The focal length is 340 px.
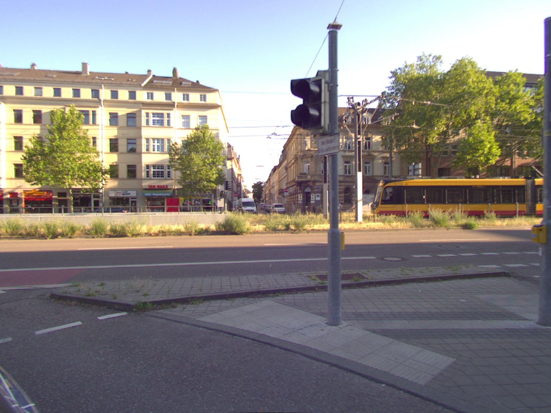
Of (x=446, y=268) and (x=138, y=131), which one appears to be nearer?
(x=446, y=268)

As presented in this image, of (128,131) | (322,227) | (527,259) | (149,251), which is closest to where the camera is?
(527,259)

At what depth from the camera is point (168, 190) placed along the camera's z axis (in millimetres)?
46372

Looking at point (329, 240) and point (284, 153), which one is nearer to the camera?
point (329, 240)

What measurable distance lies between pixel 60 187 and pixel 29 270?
4324 cm

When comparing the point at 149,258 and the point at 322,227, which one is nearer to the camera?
the point at 149,258

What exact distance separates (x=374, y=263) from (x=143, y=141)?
43180mm

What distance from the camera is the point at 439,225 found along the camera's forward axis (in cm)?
1668

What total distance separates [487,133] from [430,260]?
107ft

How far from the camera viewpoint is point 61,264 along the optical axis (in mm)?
8434

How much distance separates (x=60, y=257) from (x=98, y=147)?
131 ft

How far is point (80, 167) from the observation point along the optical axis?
38520 mm

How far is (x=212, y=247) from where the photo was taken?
37.4ft

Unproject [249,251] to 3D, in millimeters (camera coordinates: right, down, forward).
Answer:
(-786, 1324, 10479)

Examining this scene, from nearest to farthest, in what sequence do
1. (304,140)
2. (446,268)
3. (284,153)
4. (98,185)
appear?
1. (446,268)
2. (98,185)
3. (304,140)
4. (284,153)

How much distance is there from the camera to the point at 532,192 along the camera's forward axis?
29502 mm

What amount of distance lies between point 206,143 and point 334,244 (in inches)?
1181

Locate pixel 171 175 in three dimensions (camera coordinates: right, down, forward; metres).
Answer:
(-13.95, -4.07, 45.86)

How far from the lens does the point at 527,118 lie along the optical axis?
4032 centimetres

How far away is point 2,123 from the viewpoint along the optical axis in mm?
43046

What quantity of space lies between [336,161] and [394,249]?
42662 millimetres

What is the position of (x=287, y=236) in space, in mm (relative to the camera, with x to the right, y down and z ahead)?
(509, 1203, 14241)

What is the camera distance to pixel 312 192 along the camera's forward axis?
2025 inches
